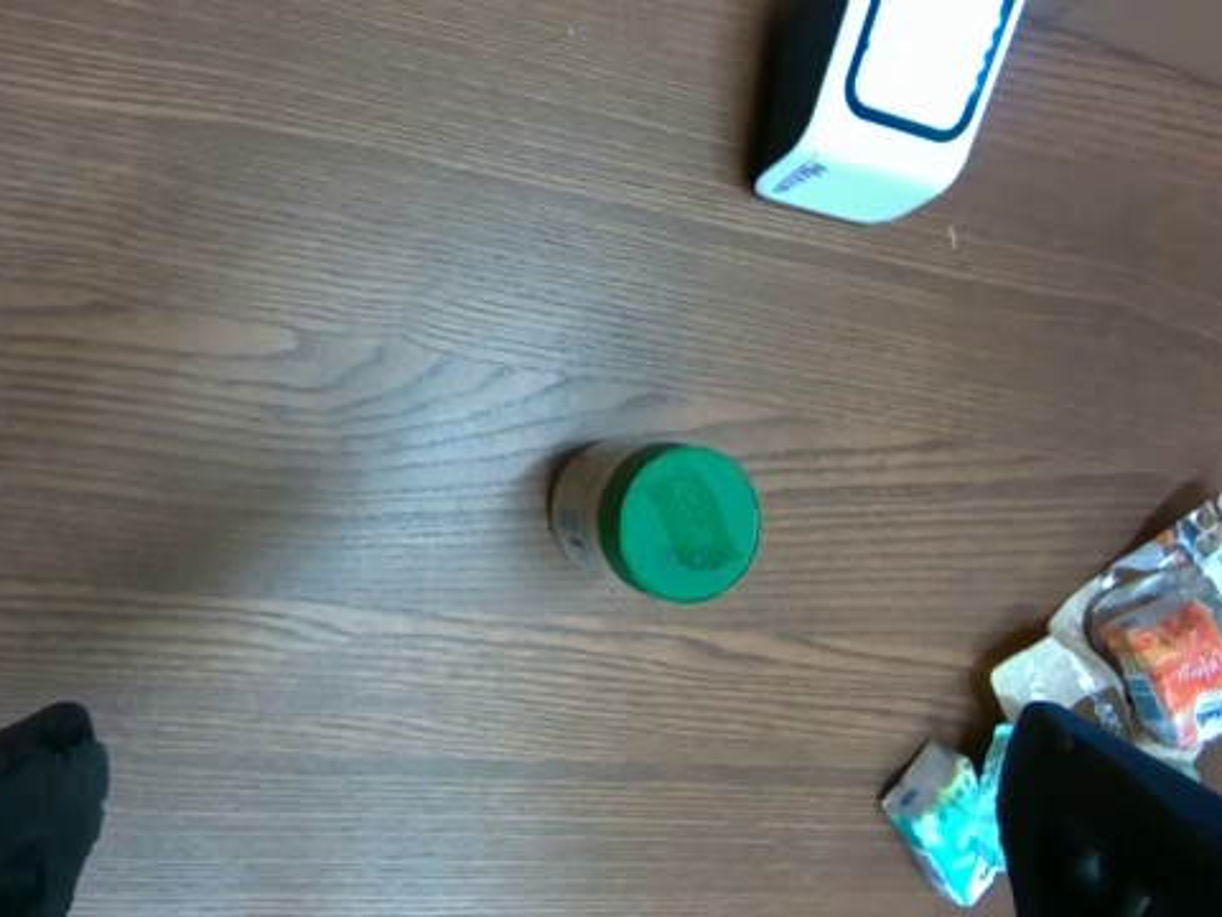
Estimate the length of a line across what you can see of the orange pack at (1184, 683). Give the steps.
Real span ≈ 7.9 cm
Opposite edges: (1147, 607), (1211, 737)
Apparent span = √((1211 - 1147)² + (737 - 607)²) = 145 px
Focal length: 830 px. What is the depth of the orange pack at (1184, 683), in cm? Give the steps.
Depth = focal length · real span / apparent span = 830 · 7.9 / 145 = 45.2 cm
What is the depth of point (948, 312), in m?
0.475
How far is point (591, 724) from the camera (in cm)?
42.1
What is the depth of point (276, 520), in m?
0.375
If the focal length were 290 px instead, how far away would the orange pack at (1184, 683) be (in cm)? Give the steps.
Depth = focal length · real span / apparent span = 290 · 7.9 / 145 = 15.8 cm
